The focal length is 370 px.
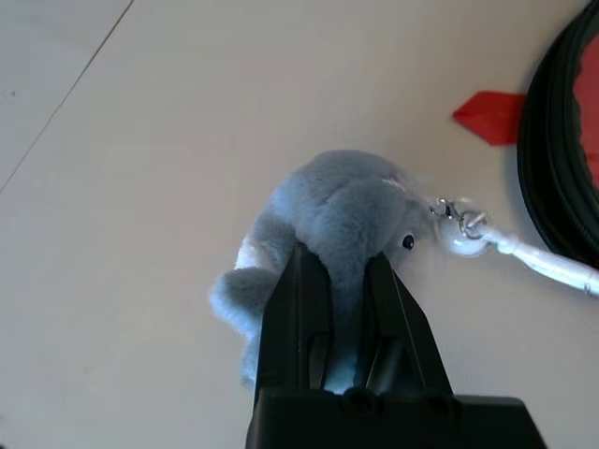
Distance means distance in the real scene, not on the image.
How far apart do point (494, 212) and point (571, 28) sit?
0.096 metres

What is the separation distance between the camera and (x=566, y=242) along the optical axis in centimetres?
14.9

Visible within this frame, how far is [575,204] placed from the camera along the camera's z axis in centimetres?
14.6

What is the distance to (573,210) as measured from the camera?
14.6cm

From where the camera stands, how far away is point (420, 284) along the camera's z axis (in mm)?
168

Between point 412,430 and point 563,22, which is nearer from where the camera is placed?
point 412,430

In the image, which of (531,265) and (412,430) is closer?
(412,430)

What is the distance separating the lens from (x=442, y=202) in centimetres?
17.1

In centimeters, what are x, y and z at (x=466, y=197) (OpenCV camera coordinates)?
(7.7, -1.3, 16.9)

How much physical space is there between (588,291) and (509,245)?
3.2cm

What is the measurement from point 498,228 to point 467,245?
1.5 cm

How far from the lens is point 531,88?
0.174m

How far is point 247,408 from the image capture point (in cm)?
17.9

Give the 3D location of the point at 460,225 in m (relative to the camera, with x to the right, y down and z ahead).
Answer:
(0.071, -0.001, 0.163)

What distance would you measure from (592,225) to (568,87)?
62mm

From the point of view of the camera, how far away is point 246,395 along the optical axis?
0.593 ft

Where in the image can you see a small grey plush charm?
(337, 200)
